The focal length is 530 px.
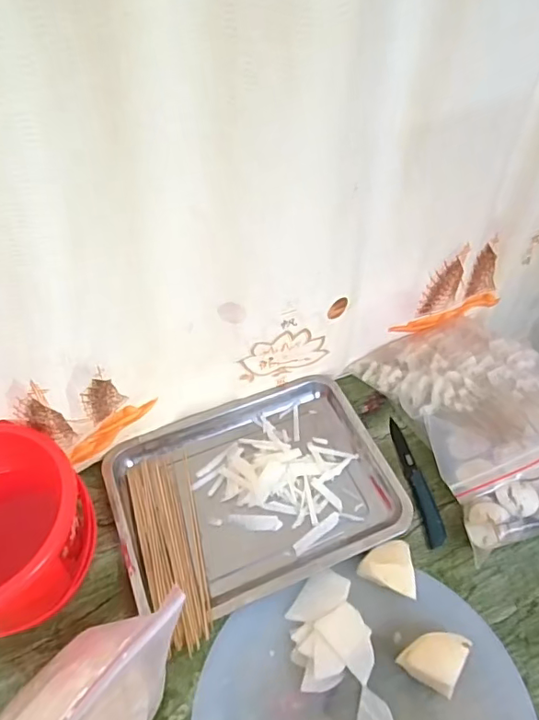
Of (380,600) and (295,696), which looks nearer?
(295,696)

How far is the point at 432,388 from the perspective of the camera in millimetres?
738

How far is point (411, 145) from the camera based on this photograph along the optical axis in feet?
1.832

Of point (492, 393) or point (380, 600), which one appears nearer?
point (380, 600)

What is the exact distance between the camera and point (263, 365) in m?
0.747

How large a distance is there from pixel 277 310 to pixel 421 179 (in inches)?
8.65

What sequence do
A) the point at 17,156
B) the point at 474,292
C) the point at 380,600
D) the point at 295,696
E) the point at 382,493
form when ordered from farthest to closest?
the point at 474,292, the point at 382,493, the point at 380,600, the point at 295,696, the point at 17,156

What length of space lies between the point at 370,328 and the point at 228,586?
0.408 m

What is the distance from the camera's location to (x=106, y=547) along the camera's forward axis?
2.221 feet

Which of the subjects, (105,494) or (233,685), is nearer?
(233,685)

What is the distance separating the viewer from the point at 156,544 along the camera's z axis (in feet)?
2.171

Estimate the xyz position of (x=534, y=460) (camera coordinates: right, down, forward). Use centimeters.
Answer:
(33.7, 12.8, 67.7)

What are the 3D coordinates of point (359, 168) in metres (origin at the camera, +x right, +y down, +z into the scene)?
(0.091, -0.194, 0.540)

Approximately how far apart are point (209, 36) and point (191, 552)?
54.7 centimetres

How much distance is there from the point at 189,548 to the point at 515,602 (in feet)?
1.299

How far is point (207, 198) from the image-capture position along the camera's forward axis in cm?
49.8

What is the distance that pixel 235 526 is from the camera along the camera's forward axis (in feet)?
2.246

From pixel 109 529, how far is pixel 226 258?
386 mm

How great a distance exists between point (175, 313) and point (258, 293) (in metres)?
0.097

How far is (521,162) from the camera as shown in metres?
0.636

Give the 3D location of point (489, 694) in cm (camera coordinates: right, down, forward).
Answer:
(23.6, 35.8, 57.0)

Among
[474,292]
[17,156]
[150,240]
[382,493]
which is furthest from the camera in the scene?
[474,292]

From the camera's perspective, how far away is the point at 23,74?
0.336 m
